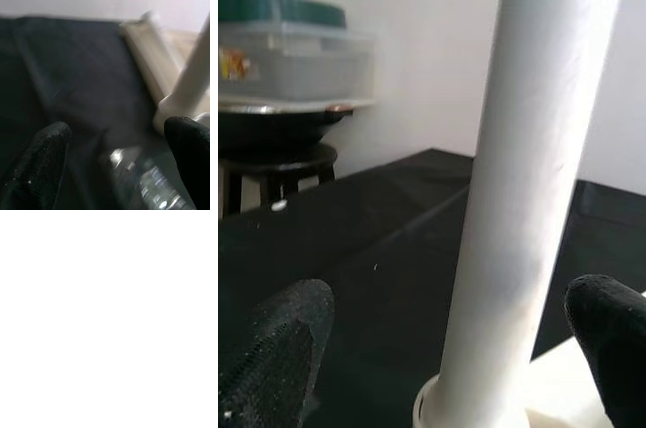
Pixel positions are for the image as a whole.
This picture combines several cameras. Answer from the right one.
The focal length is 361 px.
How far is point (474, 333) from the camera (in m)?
0.110
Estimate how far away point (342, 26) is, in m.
0.830
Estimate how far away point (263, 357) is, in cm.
6.4
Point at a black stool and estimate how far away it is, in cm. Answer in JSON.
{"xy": [274, 165], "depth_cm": 79.5}
